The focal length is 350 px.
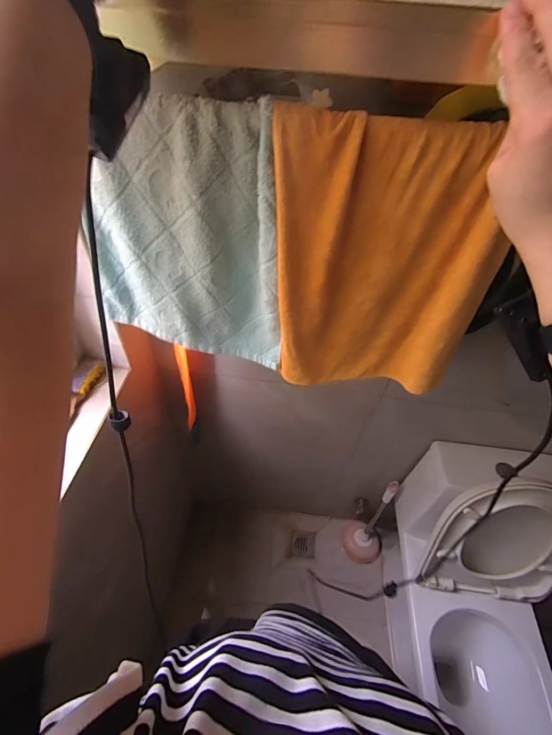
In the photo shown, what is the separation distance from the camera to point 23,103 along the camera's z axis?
14.8 cm

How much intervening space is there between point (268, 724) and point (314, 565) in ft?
4.556

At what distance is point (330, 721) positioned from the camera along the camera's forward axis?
220 mm

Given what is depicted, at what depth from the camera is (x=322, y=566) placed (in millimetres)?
1445

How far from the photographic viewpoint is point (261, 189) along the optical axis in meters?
0.382

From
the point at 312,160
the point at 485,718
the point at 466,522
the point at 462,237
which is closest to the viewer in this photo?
the point at 312,160

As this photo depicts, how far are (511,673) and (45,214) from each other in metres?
1.474

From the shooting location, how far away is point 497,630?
3.415ft

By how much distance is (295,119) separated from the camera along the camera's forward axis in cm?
33.6

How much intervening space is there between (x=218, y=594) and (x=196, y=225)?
150.4 cm

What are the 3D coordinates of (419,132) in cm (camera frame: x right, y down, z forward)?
(14.0, -22.9, 33.7)

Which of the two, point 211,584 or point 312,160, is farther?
point 211,584

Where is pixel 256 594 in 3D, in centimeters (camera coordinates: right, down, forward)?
(-8.0, 94.0, 142.7)

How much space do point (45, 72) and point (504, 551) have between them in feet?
3.825

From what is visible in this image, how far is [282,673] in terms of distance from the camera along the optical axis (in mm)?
252

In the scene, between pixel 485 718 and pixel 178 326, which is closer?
pixel 178 326

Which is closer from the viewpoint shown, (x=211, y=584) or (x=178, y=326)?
(x=178, y=326)

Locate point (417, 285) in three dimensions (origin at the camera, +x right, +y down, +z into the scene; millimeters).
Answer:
(191, -111, 464)

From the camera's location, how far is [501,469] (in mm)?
946

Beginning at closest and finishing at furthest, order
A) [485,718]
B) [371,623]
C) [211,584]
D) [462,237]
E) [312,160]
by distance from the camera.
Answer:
1. [312,160]
2. [462,237]
3. [485,718]
4. [371,623]
5. [211,584]

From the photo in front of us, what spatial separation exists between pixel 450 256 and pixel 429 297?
0.062 m

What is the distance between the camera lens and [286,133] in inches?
13.48

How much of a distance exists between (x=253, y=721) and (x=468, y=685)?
1287mm
